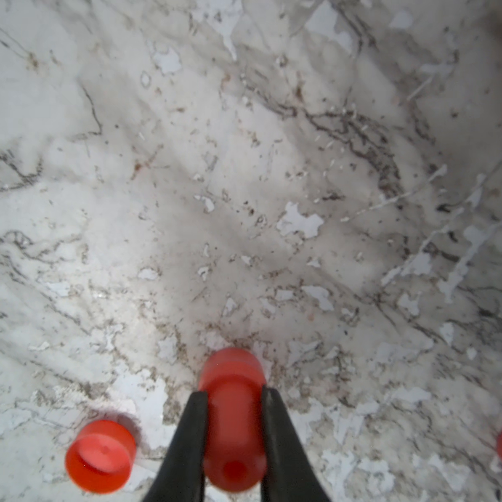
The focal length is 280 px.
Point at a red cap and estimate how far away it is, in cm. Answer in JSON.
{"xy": [99, 462], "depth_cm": 11.8}
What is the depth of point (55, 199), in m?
0.100
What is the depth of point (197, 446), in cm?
7.1
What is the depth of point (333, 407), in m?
0.117
